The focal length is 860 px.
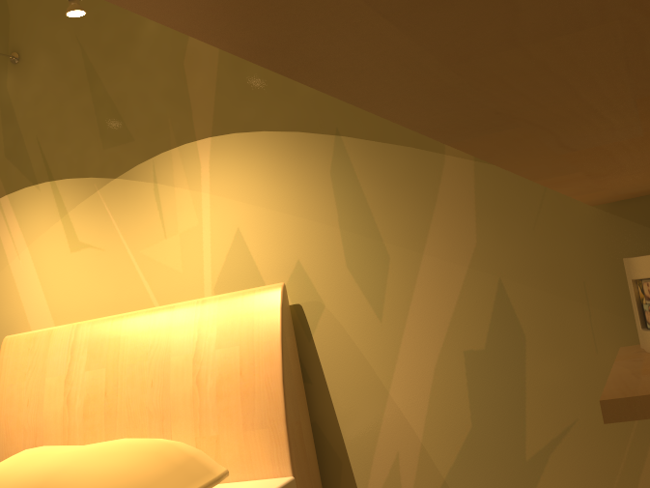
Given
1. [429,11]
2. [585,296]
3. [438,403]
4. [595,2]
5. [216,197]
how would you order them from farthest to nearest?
1. [216,197]
2. [438,403]
3. [585,296]
4. [595,2]
5. [429,11]

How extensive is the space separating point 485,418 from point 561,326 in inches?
12.6

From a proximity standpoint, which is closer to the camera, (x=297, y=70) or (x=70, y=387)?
(x=297, y=70)

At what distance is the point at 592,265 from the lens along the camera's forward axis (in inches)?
85.3

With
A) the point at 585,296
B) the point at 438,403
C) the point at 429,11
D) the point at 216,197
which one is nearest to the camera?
the point at 429,11

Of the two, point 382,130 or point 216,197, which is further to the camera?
point 216,197

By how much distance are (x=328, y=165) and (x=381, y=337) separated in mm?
506

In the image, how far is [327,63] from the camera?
400mm

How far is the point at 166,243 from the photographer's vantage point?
263 cm

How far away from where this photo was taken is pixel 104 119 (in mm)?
2704

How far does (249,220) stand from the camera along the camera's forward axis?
2.52 meters

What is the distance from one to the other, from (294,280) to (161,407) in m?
0.52

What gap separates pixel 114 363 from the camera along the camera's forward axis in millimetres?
2548

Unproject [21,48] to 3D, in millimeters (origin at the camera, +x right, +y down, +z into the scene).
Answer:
(-1000, -643, 2822)

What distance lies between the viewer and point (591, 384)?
2171mm

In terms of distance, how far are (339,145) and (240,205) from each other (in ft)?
1.16

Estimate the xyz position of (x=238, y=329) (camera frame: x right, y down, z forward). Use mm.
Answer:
(-245, 240, 2415)

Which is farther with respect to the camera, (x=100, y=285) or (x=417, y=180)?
(x=100, y=285)

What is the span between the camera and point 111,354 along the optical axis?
8.42ft

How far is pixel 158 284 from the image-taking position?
2.64m

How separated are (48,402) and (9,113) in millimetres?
970

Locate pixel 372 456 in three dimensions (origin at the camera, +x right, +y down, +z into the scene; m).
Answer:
(0.13, 0.59, 2.39)

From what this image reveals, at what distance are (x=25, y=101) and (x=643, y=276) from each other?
2.00 m
